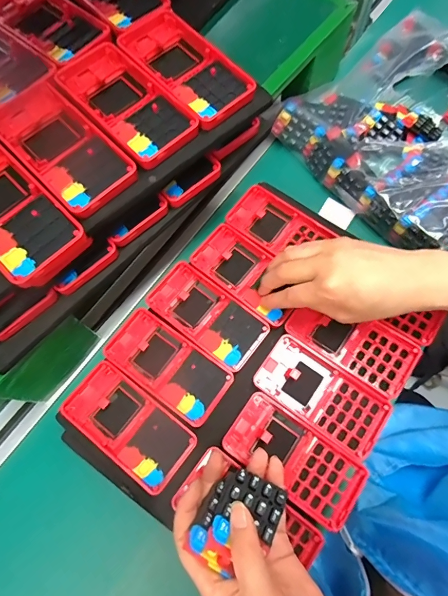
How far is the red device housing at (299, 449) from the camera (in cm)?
33.1
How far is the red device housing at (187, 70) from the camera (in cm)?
32.6
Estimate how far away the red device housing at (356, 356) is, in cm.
36.7
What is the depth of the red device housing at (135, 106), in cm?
31.2
